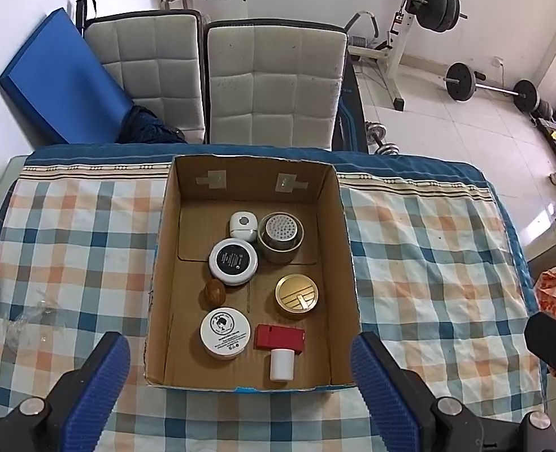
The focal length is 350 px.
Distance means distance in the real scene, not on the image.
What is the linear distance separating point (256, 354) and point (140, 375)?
0.172 m

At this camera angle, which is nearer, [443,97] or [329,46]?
[329,46]

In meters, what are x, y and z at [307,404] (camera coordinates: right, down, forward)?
(0.046, 0.249, 0.442)

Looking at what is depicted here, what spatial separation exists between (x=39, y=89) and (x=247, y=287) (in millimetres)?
684

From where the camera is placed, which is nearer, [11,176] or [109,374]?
[109,374]

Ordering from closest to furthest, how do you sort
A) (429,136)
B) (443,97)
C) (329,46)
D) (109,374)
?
(109,374)
(329,46)
(429,136)
(443,97)

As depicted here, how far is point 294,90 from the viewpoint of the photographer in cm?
96.1

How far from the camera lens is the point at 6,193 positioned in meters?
0.579

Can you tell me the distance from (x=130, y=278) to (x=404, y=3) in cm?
217.1

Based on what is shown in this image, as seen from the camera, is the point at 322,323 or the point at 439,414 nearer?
the point at 439,414

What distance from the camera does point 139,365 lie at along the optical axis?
0.442 metres

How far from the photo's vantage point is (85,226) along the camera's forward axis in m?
0.543

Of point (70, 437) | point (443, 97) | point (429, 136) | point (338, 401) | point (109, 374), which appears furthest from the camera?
point (443, 97)

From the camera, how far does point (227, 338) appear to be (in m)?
0.440

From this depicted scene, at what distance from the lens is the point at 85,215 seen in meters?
0.553

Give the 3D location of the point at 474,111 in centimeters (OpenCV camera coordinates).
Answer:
(149.6, -85.8, 219.7)

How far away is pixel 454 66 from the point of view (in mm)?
2113

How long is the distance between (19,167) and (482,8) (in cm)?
286.3

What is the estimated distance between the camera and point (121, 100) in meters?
0.970

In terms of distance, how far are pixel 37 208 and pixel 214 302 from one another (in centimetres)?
39.7

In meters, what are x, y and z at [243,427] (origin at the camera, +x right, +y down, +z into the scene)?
(-0.040, 0.273, 0.413)

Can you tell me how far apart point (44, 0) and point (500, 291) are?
127.6cm

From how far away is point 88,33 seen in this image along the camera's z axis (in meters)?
0.822
